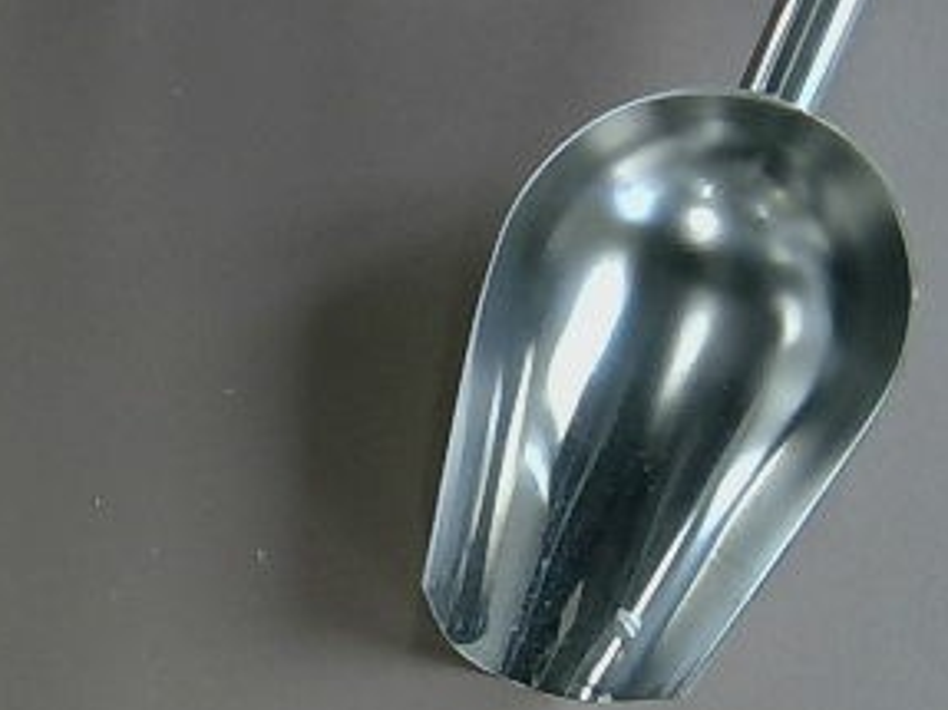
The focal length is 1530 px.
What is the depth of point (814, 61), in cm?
34.4
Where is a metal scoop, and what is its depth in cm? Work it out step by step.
Location: (688, 331)
Edge pixels: (539, 170), (905, 262)
Apparent size = sqrt((905 - 539)^2 + (262 - 170)^2) = 377 px
Physical size ≈ 8.5 cm
Distance from the camera = focal length * physical size / apparent size = 1530 * 8.5 / 377 = 34.5 cm
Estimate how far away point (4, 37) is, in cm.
39.0
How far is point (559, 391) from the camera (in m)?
0.371
